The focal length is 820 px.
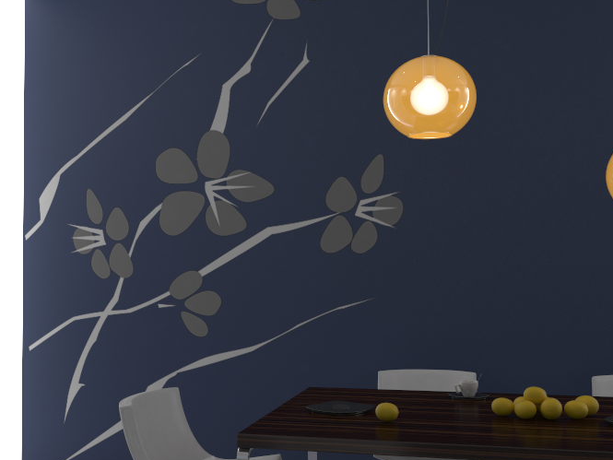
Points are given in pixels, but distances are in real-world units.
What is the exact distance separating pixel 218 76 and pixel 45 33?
1249 millimetres

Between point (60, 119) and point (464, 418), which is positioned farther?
point (60, 119)

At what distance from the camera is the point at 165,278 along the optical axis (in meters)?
5.06

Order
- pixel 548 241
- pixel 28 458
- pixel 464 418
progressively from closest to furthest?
pixel 464 418 < pixel 548 241 < pixel 28 458

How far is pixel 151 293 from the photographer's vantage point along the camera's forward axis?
200 inches

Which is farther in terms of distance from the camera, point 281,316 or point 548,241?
point 281,316

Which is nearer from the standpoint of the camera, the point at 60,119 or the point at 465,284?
the point at 465,284

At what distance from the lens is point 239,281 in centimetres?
495

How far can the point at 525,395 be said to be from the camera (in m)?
3.06

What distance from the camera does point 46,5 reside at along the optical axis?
210 inches

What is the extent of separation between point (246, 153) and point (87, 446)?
2112 millimetres

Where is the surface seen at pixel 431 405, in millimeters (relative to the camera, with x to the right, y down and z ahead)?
(508, 711, 3339)

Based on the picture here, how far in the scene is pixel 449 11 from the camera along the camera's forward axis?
4749 mm

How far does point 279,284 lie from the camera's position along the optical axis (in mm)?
4896

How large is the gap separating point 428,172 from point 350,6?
1097mm

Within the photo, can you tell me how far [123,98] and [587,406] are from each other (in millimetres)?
3400

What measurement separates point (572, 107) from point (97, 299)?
307 centimetres

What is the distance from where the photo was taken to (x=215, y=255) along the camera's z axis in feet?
16.4

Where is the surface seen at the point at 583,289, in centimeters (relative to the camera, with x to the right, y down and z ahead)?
(151, 33, 452)

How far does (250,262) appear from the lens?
4.94m

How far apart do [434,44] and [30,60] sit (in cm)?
262

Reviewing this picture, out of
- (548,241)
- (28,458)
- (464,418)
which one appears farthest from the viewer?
(28,458)

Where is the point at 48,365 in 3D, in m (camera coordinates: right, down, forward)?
(-1.67, 0.88, 5.21)
